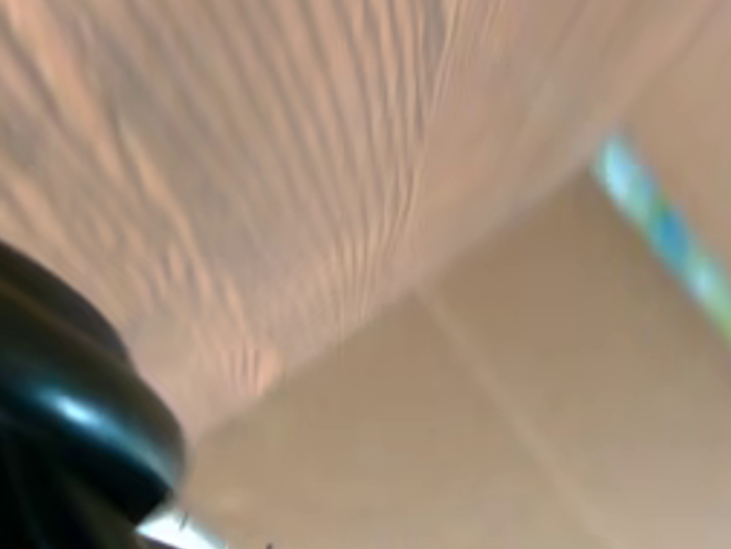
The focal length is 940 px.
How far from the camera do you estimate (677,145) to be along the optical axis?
84.0 cm

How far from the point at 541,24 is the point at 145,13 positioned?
0.258 meters

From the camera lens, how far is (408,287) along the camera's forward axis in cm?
90.4

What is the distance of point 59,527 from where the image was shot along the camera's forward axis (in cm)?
8.1

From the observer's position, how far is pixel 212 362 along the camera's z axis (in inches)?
24.09

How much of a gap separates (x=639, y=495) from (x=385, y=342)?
0.276 meters

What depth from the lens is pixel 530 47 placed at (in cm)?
45.3

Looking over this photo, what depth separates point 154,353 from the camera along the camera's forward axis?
493 mm

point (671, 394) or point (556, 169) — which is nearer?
point (556, 169)

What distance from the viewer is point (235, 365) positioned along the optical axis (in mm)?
669

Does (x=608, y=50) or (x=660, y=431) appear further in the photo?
(x=660, y=431)

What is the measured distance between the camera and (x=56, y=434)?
0.079m

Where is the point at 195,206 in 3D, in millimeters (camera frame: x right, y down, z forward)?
(-64, -25, 344)

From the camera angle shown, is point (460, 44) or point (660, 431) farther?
point (660, 431)

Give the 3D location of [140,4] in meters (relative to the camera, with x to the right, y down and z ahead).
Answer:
(-0.051, -0.061, 0.210)

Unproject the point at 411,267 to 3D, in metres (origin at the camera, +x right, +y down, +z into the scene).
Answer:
(0.036, -0.005, 0.810)

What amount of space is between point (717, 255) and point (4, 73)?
804 mm

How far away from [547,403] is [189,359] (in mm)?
464

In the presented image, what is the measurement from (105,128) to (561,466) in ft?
2.438

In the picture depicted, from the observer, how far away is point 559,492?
90.7cm

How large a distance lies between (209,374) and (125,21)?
455 millimetres

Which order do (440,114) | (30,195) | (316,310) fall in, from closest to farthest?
(30,195) < (440,114) < (316,310)

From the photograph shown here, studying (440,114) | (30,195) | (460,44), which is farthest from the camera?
(440,114)
